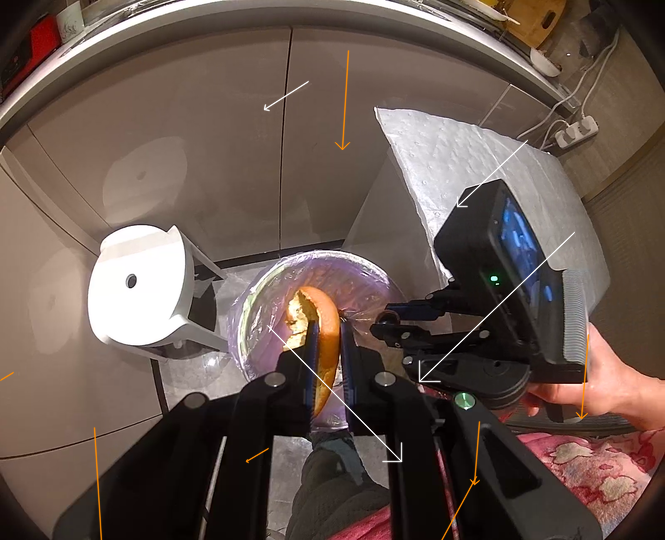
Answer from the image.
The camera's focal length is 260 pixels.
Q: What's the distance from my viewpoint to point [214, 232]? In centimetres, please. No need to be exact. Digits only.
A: 65
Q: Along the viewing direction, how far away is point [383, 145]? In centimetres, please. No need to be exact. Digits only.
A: 49
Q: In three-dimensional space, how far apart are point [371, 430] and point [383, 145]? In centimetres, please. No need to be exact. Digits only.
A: 53
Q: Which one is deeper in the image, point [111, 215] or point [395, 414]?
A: point [111, 215]
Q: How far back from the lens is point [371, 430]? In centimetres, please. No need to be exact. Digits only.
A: 7
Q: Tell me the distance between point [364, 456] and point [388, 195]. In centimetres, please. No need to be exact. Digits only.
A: 86
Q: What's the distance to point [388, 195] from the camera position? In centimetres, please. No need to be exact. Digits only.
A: 40
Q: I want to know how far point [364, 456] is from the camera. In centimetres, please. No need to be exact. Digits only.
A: 73
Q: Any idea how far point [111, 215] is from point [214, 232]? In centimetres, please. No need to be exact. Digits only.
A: 29
